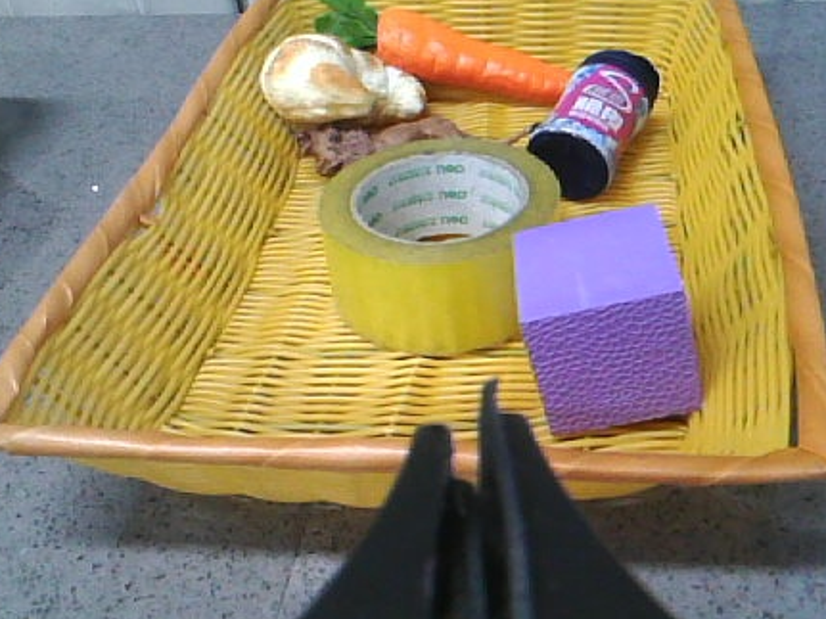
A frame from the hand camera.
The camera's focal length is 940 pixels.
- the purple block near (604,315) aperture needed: 0.058 m
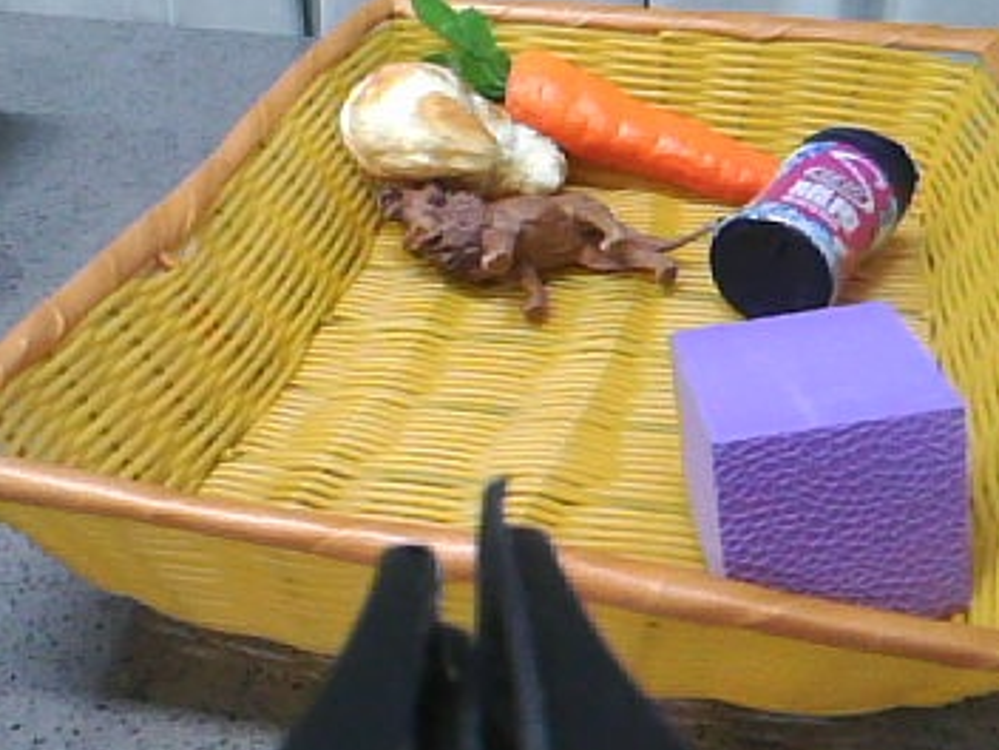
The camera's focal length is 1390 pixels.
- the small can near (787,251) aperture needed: 0.042 m
